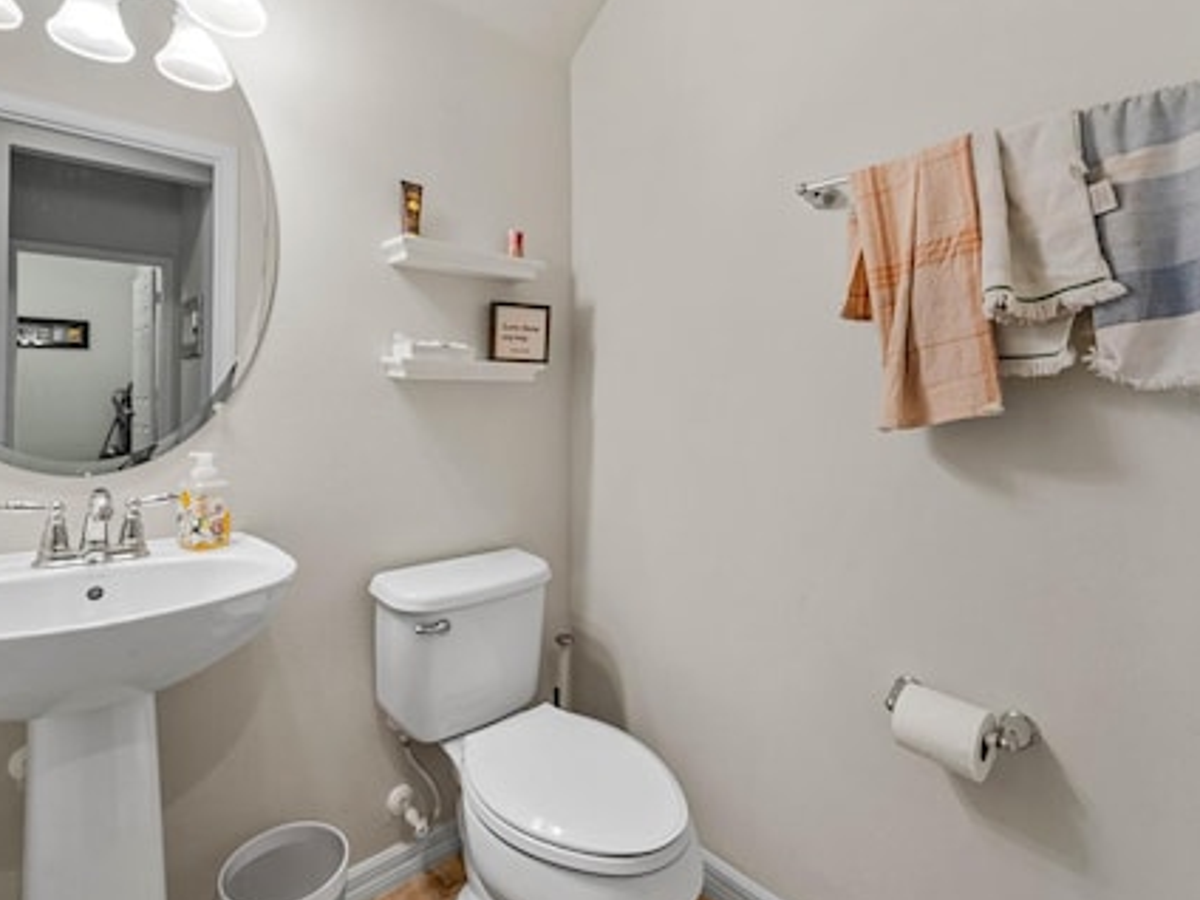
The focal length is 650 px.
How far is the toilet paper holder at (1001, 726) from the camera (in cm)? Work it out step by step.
Opposite edges: (887, 693), (1039, 739)
Physical span ≈ 24.8 cm
Span in the image = sqrt((1039 - 887)^2 + (739 - 693)^2) = 159 px
Depth = focal length * physical span / span in the image = 650 * 24.8 / 159 = 101.4 cm
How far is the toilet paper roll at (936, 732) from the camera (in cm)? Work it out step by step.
Opposite edges: (888, 710), (997, 753)
Physical span ≈ 18.5 cm
Span in the image = sqrt((997 - 888)^2 + (753 - 710)^2) = 117 px
Depth = focal length * physical span / span in the image = 650 * 18.5 / 117 = 102.8 cm
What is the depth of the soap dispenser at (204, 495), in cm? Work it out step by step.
Opposite edges: (204, 451), (204, 551)
Physical span ≈ 18.0 cm
Span in the image = 551 - 451 = 100 px
Depth = focal length * physical span / span in the image = 650 * 18.0 / 100 = 117.0 cm
